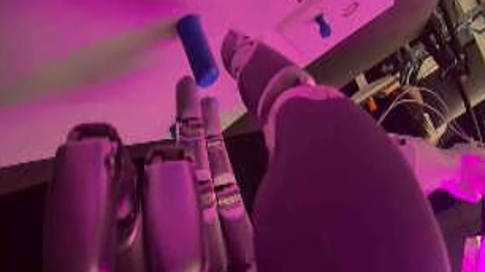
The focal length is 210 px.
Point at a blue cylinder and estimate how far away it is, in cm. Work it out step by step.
Position in the image: (192, 37)
Edges: (184, 16), (210, 84)
Apparent span = sqrt((210 - 184)**2 + (84 - 16)**2) = 73 px
Physical span ~ 4.5 cm
Depth = focal length * physical span / apparent span = 210 * 4.5 / 73 = 12.9 cm
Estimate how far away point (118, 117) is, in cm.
18.5
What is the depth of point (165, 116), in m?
0.25
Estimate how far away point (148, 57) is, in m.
0.14
